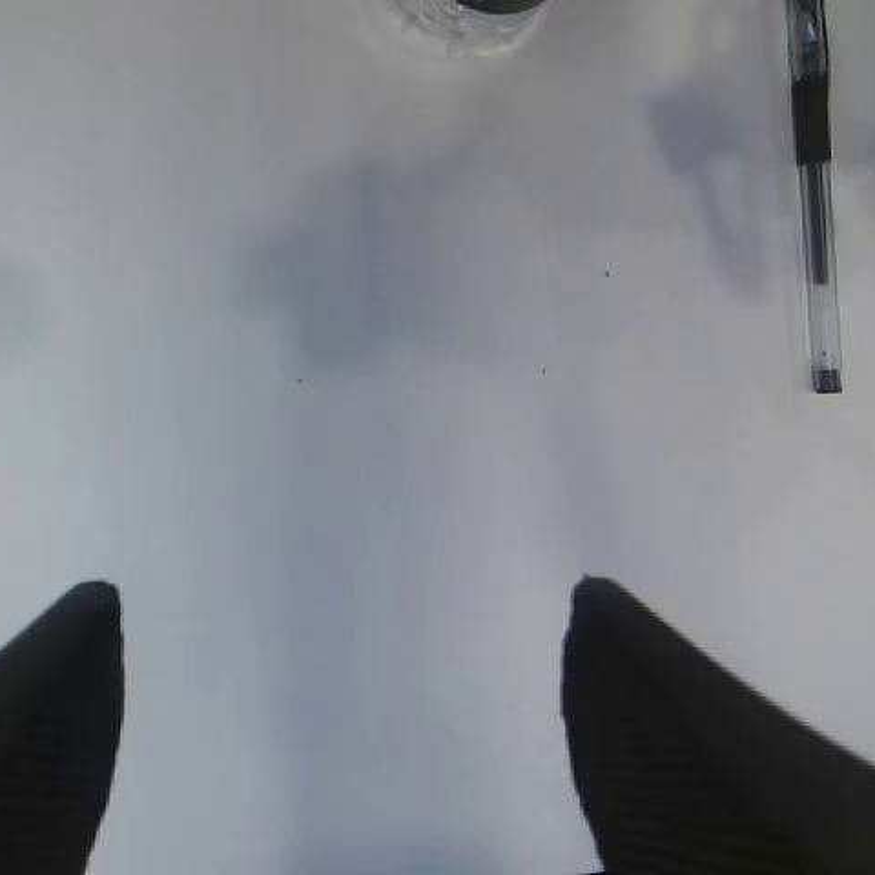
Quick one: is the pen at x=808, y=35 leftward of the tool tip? No.
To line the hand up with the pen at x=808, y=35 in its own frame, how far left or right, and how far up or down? Right by 167 mm, up by 81 mm.
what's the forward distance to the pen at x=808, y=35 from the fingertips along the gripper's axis Approx. 249 mm.
